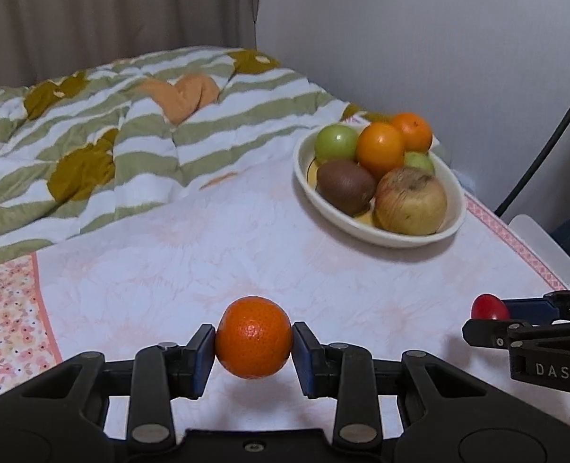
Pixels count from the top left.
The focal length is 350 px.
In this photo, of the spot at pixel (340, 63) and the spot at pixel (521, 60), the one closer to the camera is the spot at pixel (521, 60).
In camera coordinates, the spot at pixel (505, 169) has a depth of 31.2in.
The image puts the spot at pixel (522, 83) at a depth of 25.7in.
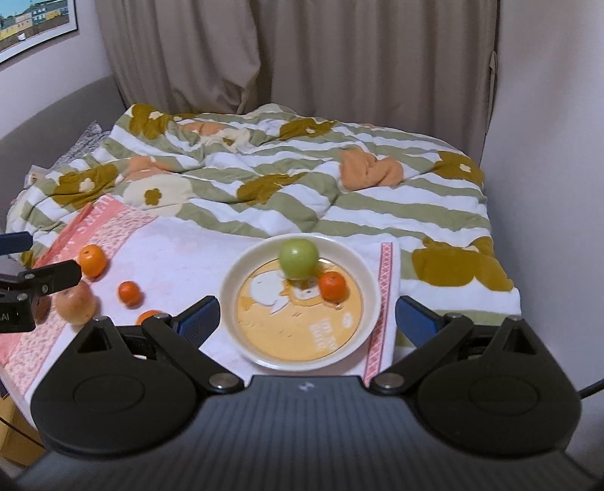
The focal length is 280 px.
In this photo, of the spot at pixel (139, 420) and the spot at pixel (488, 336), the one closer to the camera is the spot at pixel (139, 420).
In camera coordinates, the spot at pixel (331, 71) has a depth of 48.3in.
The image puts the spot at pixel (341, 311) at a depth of 13.6in.
